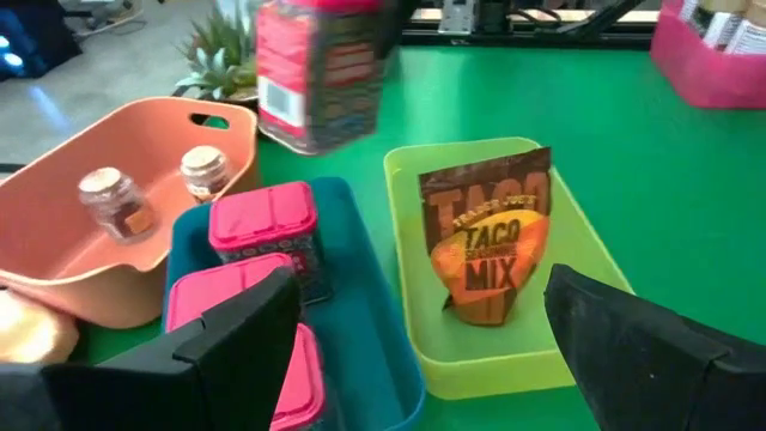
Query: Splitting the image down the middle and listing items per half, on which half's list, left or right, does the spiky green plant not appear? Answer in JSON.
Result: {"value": "right"}
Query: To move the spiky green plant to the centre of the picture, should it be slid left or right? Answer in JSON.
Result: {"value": "right"}
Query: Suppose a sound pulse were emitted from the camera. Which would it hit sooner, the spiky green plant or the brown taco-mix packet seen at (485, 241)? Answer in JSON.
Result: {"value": "the brown taco-mix packet"}
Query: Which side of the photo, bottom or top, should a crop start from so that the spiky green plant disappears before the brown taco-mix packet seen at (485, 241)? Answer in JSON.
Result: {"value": "top"}
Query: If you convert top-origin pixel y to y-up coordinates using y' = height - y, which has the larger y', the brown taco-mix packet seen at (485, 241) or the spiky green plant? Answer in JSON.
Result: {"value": "the spiky green plant"}
